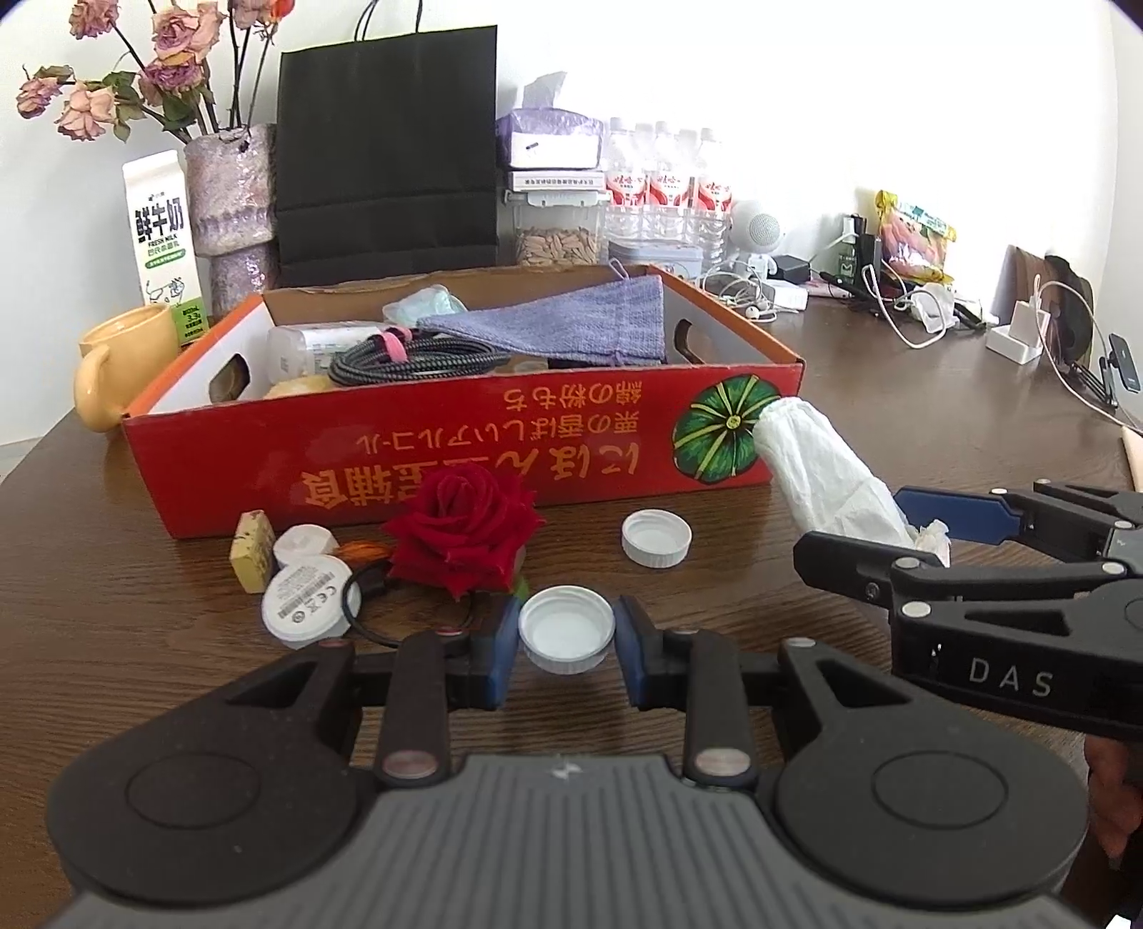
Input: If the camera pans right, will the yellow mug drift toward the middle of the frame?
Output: No.
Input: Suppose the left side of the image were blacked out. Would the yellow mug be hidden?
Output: Yes.
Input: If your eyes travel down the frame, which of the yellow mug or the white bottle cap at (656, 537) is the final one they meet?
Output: The white bottle cap.
